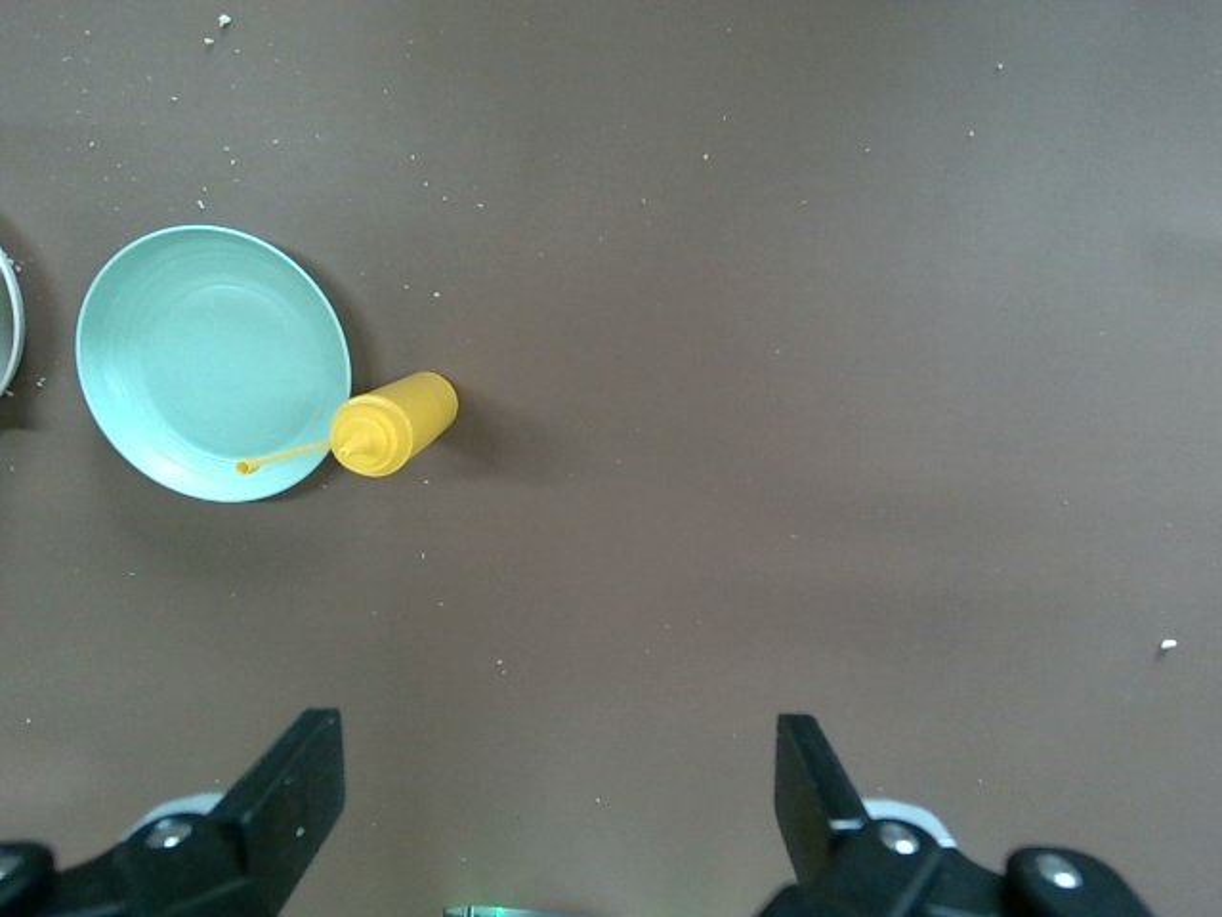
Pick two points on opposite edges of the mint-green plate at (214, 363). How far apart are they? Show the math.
True size ~ 19.6 cm
Edges: (163, 483), (258, 239)
Size in the image = sqrt((258 - 163)**2 + (483 - 239)**2) = 262 px
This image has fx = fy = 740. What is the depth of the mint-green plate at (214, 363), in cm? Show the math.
Depth = focal length * true size / size in the image = 740 * 19.6 / 262 = 55.4 cm
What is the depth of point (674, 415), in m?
0.557
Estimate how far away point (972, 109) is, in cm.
50.9
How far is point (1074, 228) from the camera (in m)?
0.526
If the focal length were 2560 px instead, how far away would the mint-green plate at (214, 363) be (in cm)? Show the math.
Depth = focal length * true size / size in the image = 2560 * 19.6 / 262 = 191.5 cm
